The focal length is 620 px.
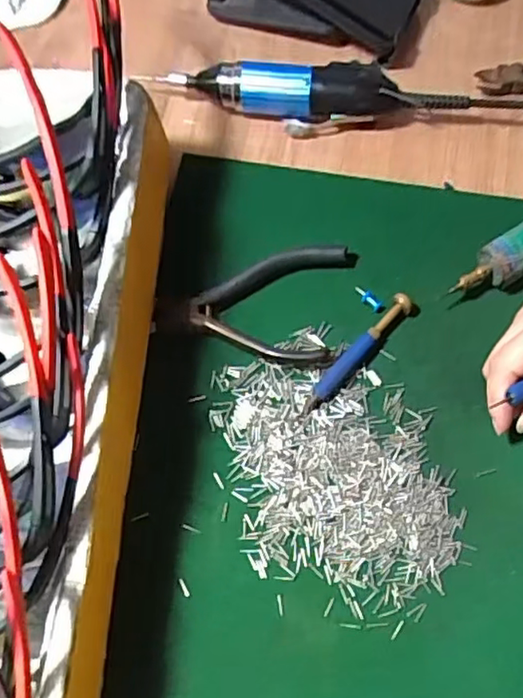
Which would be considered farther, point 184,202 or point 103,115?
point 184,202

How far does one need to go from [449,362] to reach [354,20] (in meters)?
0.268

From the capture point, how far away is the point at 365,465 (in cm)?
36.4

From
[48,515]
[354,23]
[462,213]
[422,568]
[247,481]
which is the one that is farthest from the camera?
[354,23]

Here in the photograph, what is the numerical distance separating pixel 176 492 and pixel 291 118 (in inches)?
11.04

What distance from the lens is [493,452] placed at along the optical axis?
36.1 centimetres

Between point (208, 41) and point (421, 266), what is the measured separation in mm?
263

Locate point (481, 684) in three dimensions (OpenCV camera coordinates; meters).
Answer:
(0.122, 0.186, 0.304)

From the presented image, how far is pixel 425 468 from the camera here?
360mm

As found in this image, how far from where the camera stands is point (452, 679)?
30.8 cm

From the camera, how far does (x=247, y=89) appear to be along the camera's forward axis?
0.483m

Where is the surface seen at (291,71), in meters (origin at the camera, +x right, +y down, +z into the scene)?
(0.024, -0.184, 0.476)

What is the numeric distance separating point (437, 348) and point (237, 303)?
13.5 cm

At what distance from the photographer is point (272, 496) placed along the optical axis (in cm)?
36.3

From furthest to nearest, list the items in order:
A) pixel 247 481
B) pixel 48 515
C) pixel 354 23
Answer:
pixel 354 23 > pixel 247 481 > pixel 48 515

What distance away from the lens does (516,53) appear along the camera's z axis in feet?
1.631

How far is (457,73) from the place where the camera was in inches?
19.34

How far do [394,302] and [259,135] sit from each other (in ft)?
0.590

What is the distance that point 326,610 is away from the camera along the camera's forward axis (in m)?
0.331

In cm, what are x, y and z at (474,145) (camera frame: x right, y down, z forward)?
(15.5, -13.9, 47.0)

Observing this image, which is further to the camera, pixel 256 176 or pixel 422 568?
pixel 256 176

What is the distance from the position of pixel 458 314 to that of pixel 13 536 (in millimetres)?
294
